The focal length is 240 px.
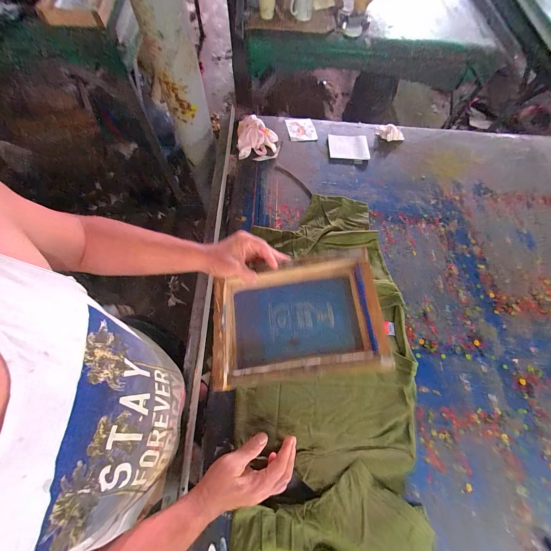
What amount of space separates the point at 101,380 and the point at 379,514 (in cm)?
47.8

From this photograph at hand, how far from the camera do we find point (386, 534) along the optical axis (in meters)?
0.383

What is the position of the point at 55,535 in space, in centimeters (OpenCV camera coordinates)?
(-18.8, 22.2, 20.4)

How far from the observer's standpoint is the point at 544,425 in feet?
1.575

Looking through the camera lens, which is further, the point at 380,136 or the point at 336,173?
the point at 380,136

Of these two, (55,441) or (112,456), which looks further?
(112,456)

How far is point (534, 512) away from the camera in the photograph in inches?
16.65

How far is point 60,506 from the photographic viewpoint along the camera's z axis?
20.9cm

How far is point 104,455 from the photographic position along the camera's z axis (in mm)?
264

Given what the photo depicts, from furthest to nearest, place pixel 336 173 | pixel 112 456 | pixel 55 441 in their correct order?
pixel 336 173, pixel 112 456, pixel 55 441

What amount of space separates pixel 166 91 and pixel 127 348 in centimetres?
71.1

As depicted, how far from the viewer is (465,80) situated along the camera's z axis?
1166 mm

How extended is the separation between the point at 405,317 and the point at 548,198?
617 millimetres

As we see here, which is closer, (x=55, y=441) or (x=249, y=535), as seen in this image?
(x=55, y=441)

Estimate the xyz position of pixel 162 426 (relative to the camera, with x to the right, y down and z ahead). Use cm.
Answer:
(-16.8, 22.4, 35.5)

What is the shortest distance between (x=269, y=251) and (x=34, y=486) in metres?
0.393

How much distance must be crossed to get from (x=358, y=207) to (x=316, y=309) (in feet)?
1.141

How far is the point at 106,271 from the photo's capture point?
44.3 centimetres

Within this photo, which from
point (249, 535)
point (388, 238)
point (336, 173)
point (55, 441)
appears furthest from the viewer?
point (336, 173)

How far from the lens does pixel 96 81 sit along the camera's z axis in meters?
1.068

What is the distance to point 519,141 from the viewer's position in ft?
2.599

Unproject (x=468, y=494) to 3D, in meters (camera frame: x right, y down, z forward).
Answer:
(0.346, 0.391, 0.428)

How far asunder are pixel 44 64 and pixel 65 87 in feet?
0.280
